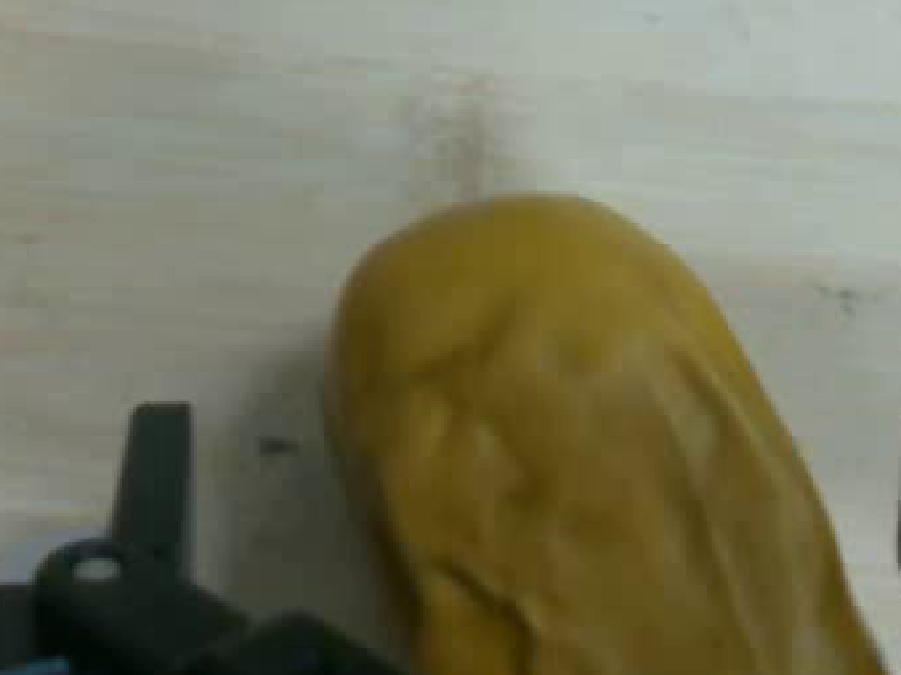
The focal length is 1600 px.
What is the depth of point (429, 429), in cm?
17.3
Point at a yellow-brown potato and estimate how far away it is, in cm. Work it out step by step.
Location: (575, 463)
Opposite edges: (396, 562), (780, 419)
Size in pixels = √((780 - 396)² + (562 - 419)²) = 410 px
Real size ≈ 4.4 cm
Distance from the camera = focal length · real size / size in pixels = 1600 · 4.4 / 410 = 17.2 cm
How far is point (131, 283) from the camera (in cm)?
22.6
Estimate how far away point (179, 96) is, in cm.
23.3
